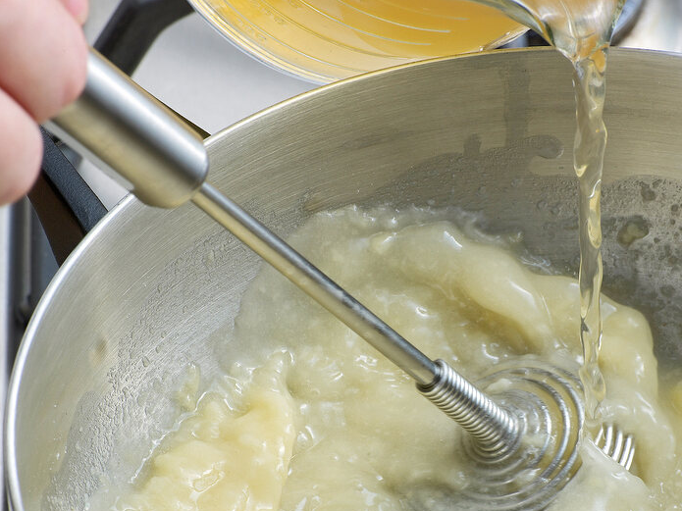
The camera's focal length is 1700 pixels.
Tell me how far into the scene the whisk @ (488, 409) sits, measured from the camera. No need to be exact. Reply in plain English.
Judging by eye, the whisk @ (488, 409) is 432mm from the camera.

